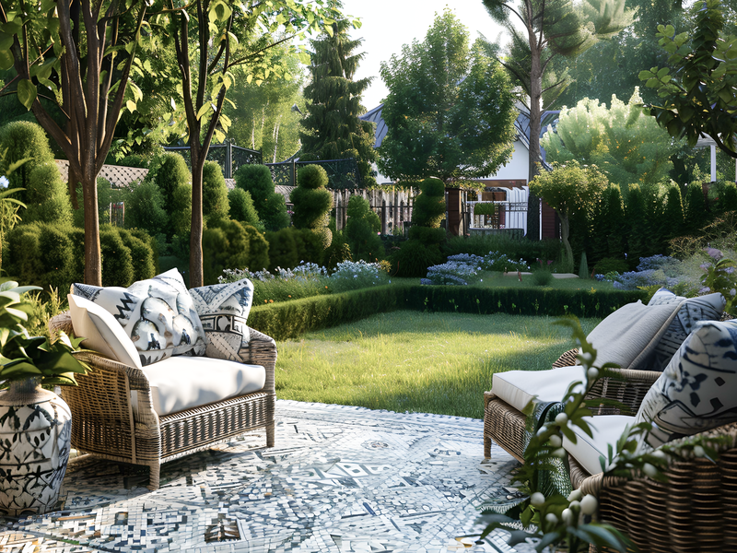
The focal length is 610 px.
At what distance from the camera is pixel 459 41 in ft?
69.3

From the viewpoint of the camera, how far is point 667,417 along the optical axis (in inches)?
60.8

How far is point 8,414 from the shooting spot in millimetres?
2553

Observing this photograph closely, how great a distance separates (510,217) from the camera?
2059 centimetres

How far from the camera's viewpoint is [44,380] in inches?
107

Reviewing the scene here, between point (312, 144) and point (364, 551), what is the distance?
2725 cm

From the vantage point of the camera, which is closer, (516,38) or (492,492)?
(492,492)

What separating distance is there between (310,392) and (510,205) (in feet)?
52.8

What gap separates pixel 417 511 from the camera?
2.78 meters

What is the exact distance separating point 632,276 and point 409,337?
20.5 feet

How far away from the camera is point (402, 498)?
2921 mm

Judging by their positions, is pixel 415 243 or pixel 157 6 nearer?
pixel 157 6

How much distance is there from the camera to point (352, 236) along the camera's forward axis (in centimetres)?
1254

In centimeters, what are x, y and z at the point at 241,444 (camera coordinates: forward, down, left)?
(373, 102, 77)

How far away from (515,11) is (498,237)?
25.5 ft

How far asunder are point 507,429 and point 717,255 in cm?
391

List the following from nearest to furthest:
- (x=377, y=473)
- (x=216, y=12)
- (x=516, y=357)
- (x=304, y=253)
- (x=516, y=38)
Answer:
(x=377, y=473) < (x=216, y=12) < (x=516, y=357) < (x=304, y=253) < (x=516, y=38)

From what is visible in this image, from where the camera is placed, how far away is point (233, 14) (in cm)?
589

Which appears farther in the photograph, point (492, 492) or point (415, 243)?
point (415, 243)

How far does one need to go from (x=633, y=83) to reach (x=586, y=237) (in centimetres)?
1930

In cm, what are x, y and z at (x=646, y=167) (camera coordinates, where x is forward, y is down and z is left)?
(2316, -410, -1044)

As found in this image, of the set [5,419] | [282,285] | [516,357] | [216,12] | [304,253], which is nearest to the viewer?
[5,419]

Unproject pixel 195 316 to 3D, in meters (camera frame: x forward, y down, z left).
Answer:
(3.66, 0.24, 1.04)
